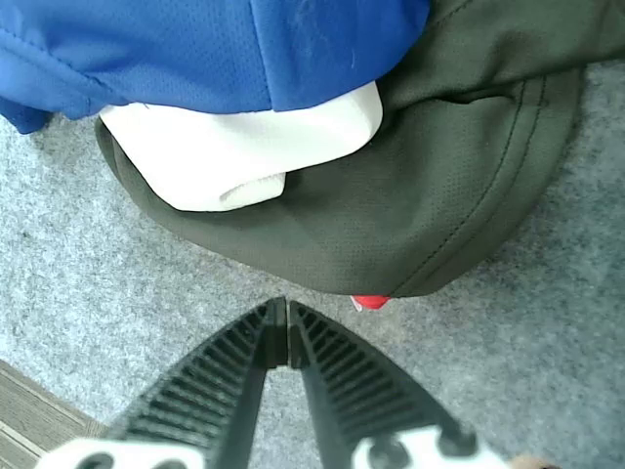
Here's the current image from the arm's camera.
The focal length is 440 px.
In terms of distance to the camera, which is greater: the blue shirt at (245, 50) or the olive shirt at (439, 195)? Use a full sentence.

Of the blue shirt at (245, 50) and the olive shirt at (439, 195), the camera is farther from the olive shirt.

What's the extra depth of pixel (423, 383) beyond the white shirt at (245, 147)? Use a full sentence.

In this image, pixel (423, 383) is behind the white shirt at (245, 147) by roughly 4.3 cm.

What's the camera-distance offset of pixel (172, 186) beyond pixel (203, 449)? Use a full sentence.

Behind pixel (203, 449), at a greater camera distance, sits pixel (172, 186), by 7.7 cm.

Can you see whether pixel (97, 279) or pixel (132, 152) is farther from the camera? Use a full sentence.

Ranking pixel (97, 279) and pixel (132, 152) by depth, the farther comes out as pixel (97, 279).

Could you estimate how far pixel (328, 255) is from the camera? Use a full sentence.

From where the picture was taken, pixel (328, 255) is about 15.0 cm away.

